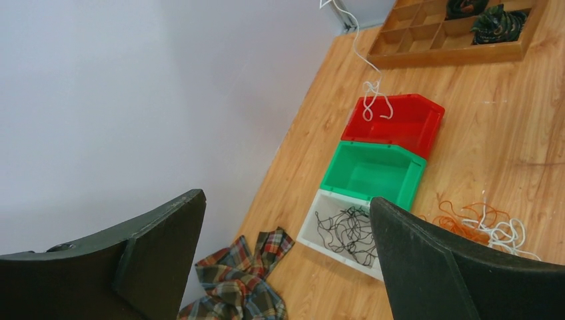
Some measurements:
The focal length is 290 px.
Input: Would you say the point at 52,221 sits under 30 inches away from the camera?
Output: yep
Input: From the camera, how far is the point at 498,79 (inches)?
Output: The point at 498,79 sits about 22.3 inches away.
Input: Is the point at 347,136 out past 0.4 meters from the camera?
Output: yep
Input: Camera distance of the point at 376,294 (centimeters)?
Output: The depth is 52.1 centimeters.
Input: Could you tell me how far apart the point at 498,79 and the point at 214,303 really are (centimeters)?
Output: Close to 79.7 centimeters.
